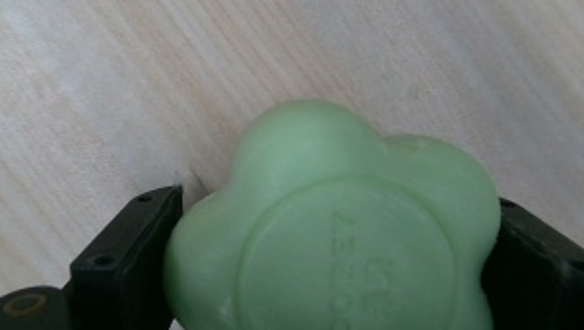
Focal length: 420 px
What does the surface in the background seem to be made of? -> It seems to be made of wood, or something with a wood-grain finish.
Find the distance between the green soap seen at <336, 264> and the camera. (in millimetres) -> Depth: 69 millimetres.
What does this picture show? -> A pale green, flower-shaped object that looks like a bar of soap sits between the black jaws of a gripper, above a light wood-grain surface.
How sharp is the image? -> It is rather soft and slightly blurry, with little fine detail.
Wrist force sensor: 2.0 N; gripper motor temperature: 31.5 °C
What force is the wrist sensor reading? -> The wrist force sensor reads 2.0 N.
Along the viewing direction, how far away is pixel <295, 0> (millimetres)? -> Around 104 millimetres.
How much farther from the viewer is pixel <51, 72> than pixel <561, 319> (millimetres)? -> I'd say 35 millimetres.
